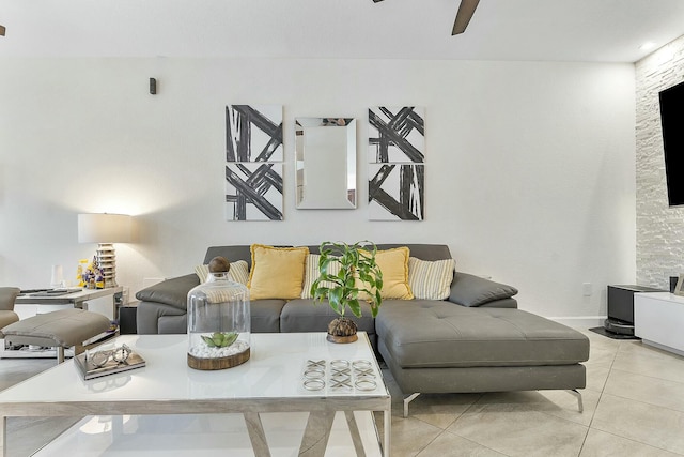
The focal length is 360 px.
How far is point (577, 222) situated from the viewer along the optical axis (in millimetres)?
3514

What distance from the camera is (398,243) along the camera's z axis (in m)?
3.38

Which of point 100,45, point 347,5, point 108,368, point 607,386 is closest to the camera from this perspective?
point 108,368

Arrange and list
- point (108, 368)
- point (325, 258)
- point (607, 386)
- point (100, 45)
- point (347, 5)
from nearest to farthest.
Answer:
point (108, 368)
point (325, 258)
point (607, 386)
point (347, 5)
point (100, 45)

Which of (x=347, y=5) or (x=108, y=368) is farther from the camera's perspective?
(x=347, y=5)

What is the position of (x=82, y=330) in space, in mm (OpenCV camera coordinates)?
(-1526, 598, 2115)

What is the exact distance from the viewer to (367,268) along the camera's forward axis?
68.1 inches

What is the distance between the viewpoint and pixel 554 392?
2109 mm

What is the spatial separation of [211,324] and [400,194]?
228 cm

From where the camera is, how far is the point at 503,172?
3502 mm

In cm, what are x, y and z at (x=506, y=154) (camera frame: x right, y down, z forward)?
(160, -72, 350)

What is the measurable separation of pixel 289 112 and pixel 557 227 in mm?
2825

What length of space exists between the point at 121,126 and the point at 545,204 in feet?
13.6

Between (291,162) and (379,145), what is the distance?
2.81ft

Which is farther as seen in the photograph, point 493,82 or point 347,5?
point 493,82

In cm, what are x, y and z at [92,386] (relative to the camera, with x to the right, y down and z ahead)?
(-85, 54, 122)

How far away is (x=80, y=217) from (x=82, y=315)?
1043mm

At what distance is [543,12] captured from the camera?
272cm

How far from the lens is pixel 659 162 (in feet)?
10.8

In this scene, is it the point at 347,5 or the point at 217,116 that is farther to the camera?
the point at 217,116

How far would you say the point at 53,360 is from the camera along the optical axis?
2.65 m

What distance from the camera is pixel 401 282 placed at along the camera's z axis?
279cm

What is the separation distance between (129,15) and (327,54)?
160 centimetres
